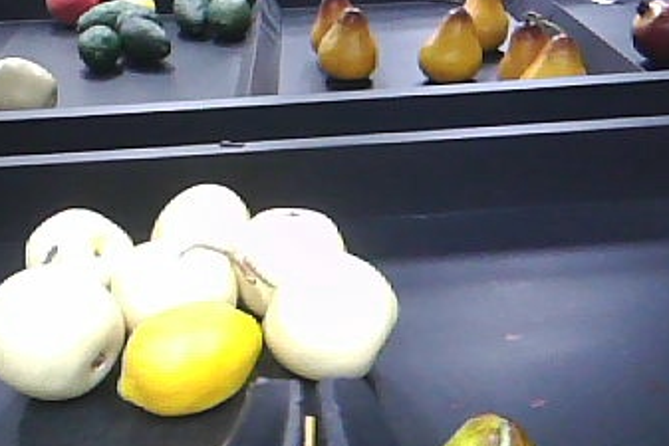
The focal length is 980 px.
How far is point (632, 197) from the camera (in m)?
0.872
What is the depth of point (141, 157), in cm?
82.3
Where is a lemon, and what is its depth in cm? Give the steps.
Location: (189, 357)
Endpoints: (122, 358), (257, 358)
Apparent size = 257 − 122 = 135 px
Actual size ≈ 8.1 cm
Depth = focal length × actual size / apparent size = 980 × 8.1 / 135 = 58.8 cm
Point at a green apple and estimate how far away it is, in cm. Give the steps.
Location: (52, 326)
Endpoints: (21, 272), (82, 392)
Apparent size = √((82 − 21)² + (392 − 272)²) = 135 px
Actual size ≈ 8.4 cm
Depth = focal length × actual size / apparent size = 980 × 8.4 / 135 = 61.0 cm
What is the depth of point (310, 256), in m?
0.661
